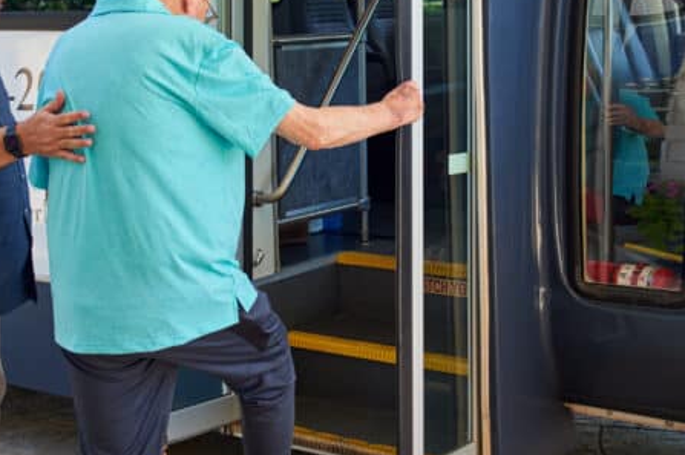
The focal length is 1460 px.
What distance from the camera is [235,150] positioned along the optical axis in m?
3.40

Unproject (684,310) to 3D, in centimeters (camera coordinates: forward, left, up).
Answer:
(413, -96, -23)

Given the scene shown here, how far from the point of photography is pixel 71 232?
11.0 feet

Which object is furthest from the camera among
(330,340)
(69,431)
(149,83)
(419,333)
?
(69,431)

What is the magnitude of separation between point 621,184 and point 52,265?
5.55 feet

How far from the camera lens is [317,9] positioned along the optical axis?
20.6ft

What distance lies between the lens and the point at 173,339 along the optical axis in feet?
10.9

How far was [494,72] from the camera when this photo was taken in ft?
13.5

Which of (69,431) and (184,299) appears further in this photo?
(69,431)

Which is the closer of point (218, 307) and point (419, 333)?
point (218, 307)

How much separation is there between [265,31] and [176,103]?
1905mm

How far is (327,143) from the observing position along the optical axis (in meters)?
3.45

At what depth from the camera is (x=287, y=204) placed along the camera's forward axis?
5644 millimetres

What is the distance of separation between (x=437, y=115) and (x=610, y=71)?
1.84 feet

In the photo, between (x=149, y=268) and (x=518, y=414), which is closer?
(x=149, y=268)

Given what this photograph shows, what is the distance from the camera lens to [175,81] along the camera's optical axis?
3234mm

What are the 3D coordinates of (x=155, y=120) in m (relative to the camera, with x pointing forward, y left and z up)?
(3.22, 0.41, 0.24)

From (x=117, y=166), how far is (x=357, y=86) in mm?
3147

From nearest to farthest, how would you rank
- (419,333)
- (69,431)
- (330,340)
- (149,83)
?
(149,83)
(419,333)
(330,340)
(69,431)

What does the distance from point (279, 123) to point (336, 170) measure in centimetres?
261

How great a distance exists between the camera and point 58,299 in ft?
11.2

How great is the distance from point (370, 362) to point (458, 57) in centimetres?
124

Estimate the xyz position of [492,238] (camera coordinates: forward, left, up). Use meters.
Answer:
(4.14, -0.43, -0.03)
